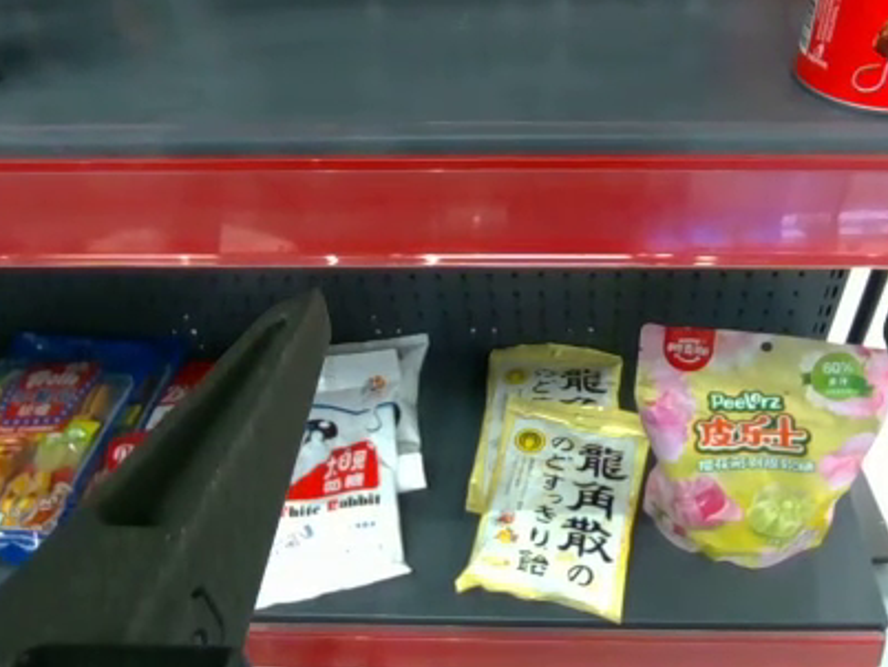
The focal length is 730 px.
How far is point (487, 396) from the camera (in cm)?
71.8
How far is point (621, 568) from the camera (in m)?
0.586
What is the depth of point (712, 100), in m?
0.275
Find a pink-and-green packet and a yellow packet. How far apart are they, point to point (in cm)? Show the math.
Pink-and-green packet: pixel (754, 462), depth ≈ 54.5 cm
Yellow packet: pixel (555, 484), depth ≈ 62.9 cm
Gap in the image plane ≈ 15.1 cm
Depth gap = 62.9 - 54.5 = 8.4 cm
Straight-line distance = sqrt(gap in the image plane^2 + depth gap^2) = sqrt(15.1^2 + 8.4^2) = 17.3 cm
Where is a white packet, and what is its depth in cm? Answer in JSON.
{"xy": [341, 493], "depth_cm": 61.2}
